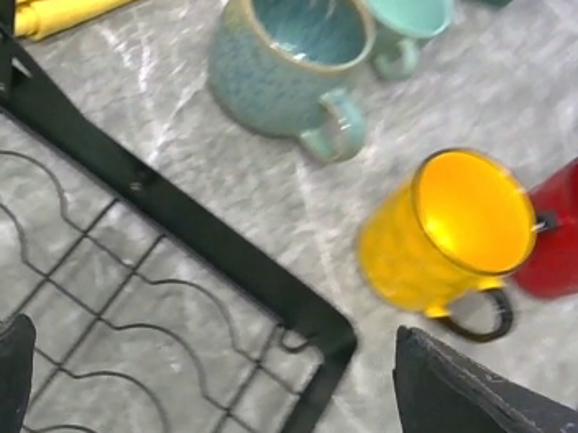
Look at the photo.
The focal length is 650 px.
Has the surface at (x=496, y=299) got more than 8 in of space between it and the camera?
yes
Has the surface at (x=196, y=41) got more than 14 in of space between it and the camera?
yes
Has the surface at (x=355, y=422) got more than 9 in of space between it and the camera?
yes
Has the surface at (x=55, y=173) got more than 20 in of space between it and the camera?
no
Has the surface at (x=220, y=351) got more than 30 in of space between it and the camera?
no
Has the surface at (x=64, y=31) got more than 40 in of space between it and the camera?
no
